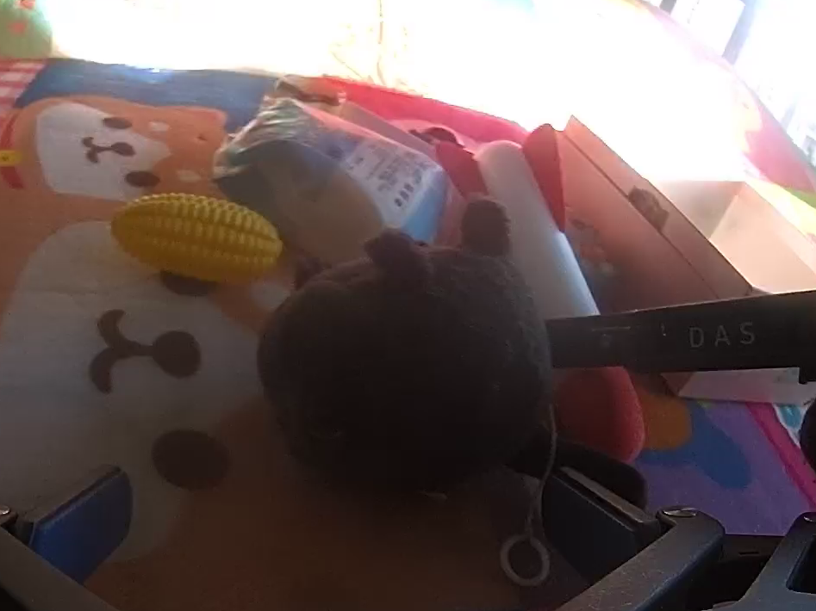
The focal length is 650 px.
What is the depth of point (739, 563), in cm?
8.0
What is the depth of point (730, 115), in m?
0.602
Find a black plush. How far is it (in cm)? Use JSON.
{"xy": [408, 368], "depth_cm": 16.0}
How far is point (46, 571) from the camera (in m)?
0.076
